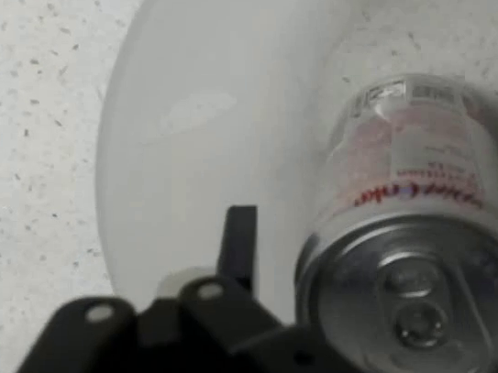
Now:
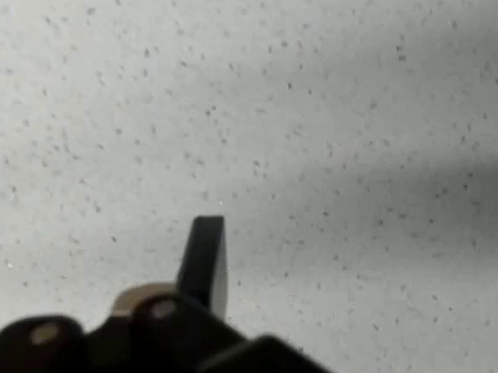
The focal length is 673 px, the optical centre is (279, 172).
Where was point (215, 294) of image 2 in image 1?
on the gripper
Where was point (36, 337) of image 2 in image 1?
on the gripper
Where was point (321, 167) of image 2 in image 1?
out of view
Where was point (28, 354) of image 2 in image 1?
on the gripper
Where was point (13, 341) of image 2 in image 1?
on the gripper
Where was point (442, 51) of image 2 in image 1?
out of view
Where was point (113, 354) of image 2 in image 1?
on the gripper
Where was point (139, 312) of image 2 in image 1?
on the gripper
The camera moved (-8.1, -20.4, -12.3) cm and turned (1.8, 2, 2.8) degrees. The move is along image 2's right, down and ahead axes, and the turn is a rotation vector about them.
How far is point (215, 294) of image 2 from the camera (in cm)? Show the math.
Same point in image 1: it moves with the camera, so can't triangulate
Depth by eye ≈ 13.3 cm
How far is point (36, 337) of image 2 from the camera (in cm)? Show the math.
Same point in image 1: it moves with the camera, so can't triangulate
Depth by eye ≈ 10.6 cm
